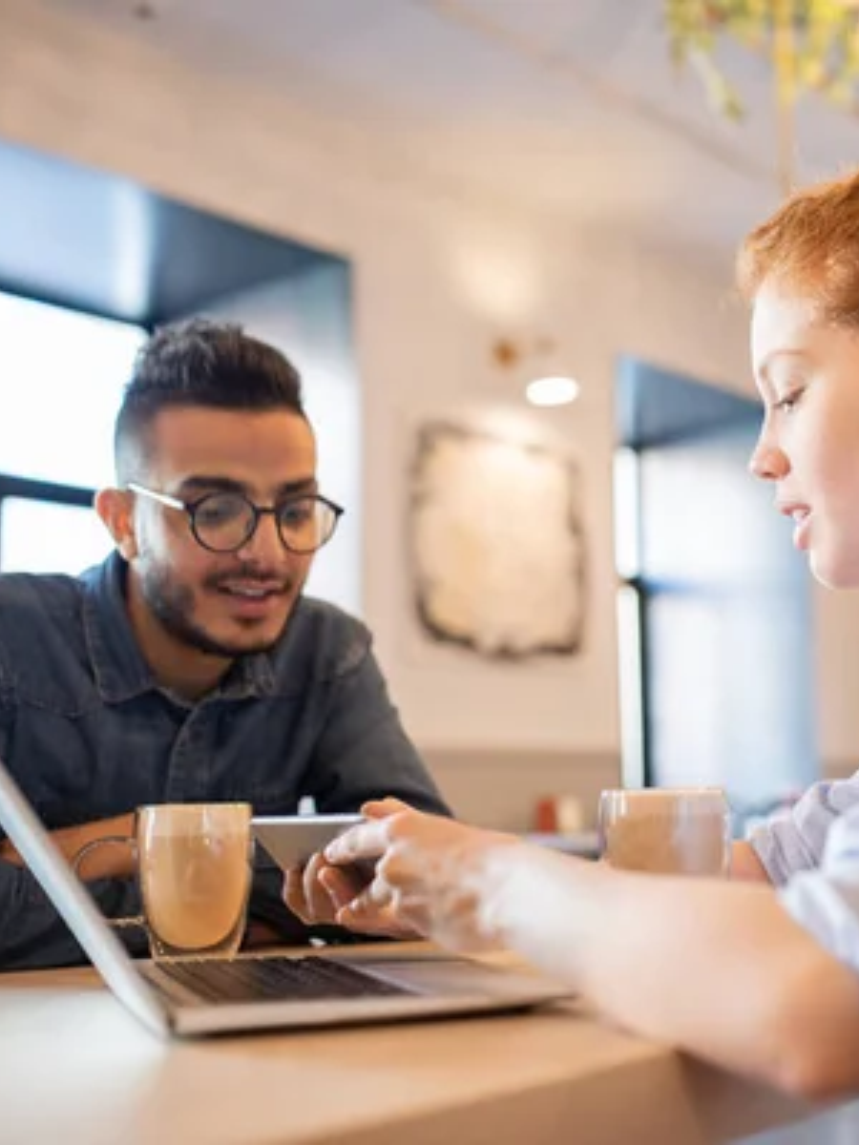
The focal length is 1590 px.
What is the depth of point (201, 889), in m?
1.32
